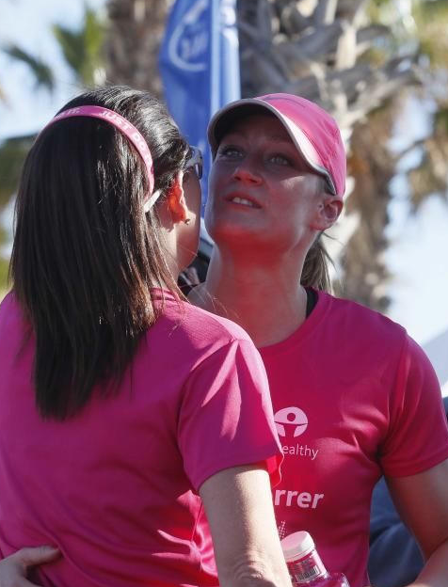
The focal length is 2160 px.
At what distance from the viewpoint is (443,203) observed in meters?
31.2

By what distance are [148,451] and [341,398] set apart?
1.26 meters

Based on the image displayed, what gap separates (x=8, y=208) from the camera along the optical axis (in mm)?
25645

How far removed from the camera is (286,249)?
16.3 feet

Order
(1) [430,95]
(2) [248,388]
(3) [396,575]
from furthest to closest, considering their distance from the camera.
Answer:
(1) [430,95] → (3) [396,575] → (2) [248,388]

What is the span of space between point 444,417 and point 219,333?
1.30 metres

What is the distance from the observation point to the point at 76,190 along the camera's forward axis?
3.51 m

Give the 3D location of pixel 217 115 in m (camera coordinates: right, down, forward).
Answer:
(-0.01, -0.42, 5.14)

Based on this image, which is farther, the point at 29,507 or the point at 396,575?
the point at 396,575

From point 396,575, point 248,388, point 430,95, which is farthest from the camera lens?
point 430,95

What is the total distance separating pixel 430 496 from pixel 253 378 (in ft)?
4.19

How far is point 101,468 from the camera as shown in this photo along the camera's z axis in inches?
135

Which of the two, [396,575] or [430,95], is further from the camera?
[430,95]

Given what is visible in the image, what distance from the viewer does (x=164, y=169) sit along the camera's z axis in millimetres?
3800

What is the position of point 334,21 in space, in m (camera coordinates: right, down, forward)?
(0.77, -1.90, 15.06)

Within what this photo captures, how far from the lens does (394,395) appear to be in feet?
15.0

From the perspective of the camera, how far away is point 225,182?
490 cm

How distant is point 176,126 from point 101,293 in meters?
0.63

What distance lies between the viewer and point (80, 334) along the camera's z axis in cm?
350

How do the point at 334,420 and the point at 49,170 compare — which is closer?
the point at 49,170

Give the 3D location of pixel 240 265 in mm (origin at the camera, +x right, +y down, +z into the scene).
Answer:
(38, -64, 4961)

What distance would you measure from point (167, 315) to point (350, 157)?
20940 mm

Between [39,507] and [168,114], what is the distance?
2.74 feet
